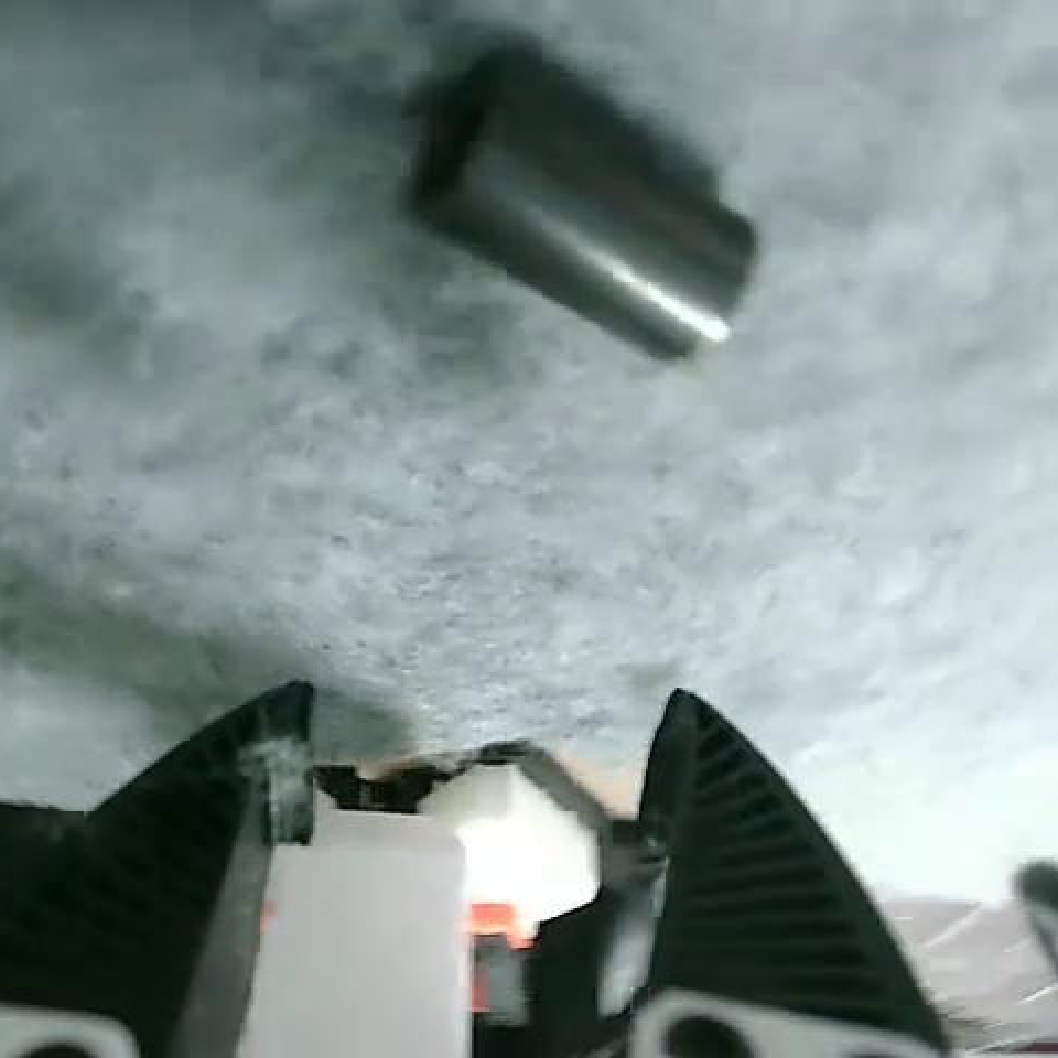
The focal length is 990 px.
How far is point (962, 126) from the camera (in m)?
0.10
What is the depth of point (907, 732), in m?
0.20
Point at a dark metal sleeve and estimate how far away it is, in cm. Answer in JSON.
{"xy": [583, 197], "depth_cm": 9.7}
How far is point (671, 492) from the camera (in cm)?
14.8
